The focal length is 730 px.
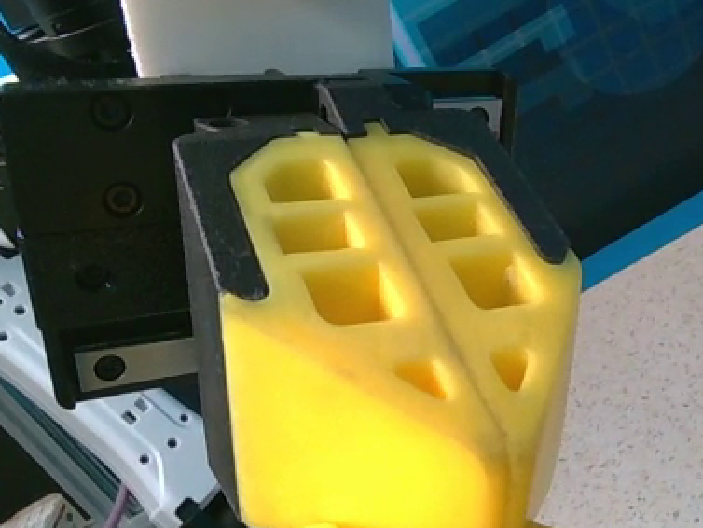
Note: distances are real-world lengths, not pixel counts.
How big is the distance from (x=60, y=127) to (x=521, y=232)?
0.075m

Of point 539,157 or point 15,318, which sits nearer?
point 15,318

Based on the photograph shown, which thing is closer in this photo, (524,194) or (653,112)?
(524,194)

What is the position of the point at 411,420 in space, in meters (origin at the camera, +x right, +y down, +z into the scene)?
(0.006, 0.017, 0.078)

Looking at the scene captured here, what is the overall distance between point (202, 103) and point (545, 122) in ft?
2.161

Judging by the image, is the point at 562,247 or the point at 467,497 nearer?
the point at 467,497

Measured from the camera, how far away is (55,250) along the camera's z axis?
5.18 inches

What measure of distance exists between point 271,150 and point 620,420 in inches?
19.22

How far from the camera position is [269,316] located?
85 mm

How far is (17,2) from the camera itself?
21.1 centimetres

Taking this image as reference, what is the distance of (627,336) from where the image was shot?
609 mm

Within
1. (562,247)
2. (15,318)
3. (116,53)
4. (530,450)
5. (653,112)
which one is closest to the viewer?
(530,450)

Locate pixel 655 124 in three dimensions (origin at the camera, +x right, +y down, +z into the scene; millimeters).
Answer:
(318, -147, 743)

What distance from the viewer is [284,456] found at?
88 mm

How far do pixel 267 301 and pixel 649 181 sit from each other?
29.93 inches

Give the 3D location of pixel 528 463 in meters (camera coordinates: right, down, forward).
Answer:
(0.019, 0.022, 0.076)

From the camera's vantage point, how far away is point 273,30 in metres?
0.135

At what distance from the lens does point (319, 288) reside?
0.302 feet

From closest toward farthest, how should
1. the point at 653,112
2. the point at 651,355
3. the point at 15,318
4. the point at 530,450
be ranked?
the point at 530,450 → the point at 15,318 → the point at 651,355 → the point at 653,112

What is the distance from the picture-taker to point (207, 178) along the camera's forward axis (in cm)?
10.3

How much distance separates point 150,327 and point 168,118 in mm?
46

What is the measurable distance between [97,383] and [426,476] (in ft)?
0.305

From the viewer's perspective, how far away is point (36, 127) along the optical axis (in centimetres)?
12.1
